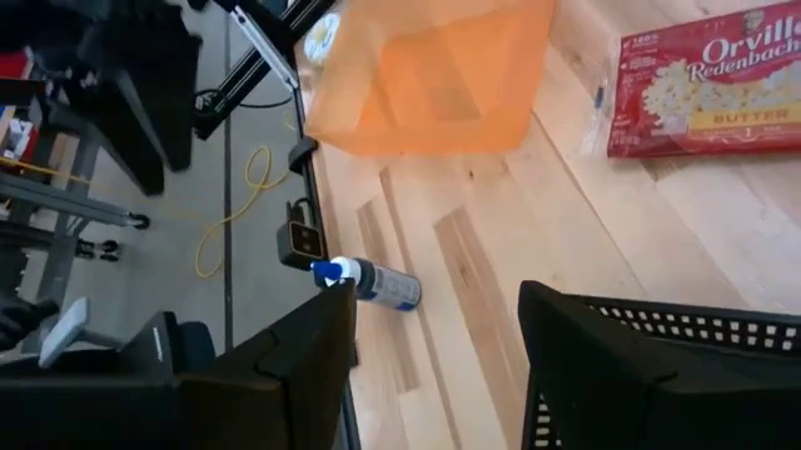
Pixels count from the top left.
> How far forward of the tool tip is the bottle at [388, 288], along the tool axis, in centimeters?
Around 21.9 centimeters
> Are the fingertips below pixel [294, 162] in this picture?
Yes
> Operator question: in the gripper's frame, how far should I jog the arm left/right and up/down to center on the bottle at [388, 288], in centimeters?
Left by 2.3 centimeters; down by 11.9 centimeters
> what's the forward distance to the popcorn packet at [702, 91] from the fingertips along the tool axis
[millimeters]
Around 198 millimeters
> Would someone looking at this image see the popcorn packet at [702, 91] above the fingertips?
Yes
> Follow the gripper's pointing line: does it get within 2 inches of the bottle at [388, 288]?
No
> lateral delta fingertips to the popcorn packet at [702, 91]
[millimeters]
Right by 195 millimeters
